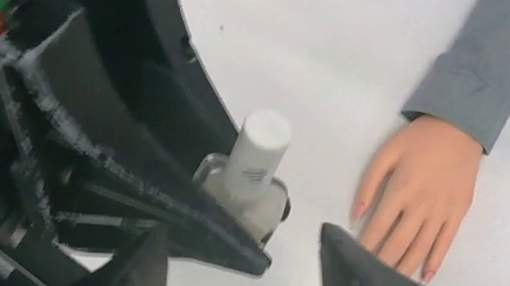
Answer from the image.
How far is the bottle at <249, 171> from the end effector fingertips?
2.0 centimeters.

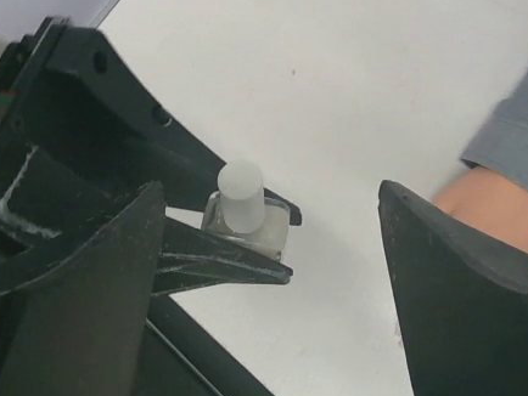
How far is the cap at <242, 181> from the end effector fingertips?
1.9 centimeters.

